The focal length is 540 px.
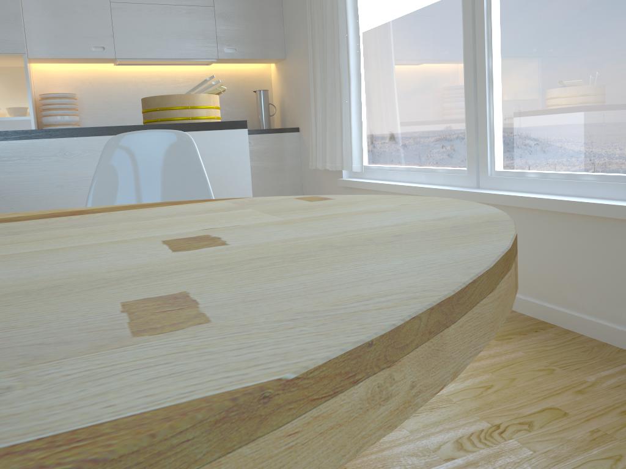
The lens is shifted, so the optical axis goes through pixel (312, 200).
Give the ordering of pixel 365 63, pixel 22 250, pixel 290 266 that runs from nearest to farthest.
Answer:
pixel 290 266 → pixel 22 250 → pixel 365 63

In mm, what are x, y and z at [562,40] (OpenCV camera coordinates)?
(1028, -660, 2233)

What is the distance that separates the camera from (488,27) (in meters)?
2.58

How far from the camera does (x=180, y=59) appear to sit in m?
4.36

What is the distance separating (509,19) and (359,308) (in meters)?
2.45

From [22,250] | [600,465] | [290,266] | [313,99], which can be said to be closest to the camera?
[290,266]

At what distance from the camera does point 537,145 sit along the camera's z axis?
2404mm

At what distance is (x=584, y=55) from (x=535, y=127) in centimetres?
37

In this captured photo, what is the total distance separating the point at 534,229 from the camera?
235 cm

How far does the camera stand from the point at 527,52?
7.89 feet

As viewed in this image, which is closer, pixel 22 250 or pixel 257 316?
pixel 257 316

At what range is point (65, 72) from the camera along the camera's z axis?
436 cm

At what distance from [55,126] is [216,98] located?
209 cm

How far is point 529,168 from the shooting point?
8.08 feet

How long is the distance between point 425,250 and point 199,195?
3.79 ft

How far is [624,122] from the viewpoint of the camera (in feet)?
6.63

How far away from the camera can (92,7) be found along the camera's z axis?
405 cm

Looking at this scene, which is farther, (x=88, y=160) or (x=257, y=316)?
(x=88, y=160)

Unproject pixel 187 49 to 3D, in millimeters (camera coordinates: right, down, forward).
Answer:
(-1012, -1219, 4358)

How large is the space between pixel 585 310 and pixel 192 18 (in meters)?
3.56

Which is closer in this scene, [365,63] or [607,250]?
[607,250]

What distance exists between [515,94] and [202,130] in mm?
1447

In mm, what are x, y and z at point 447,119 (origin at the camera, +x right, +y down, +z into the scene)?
(732, -443, 2953)
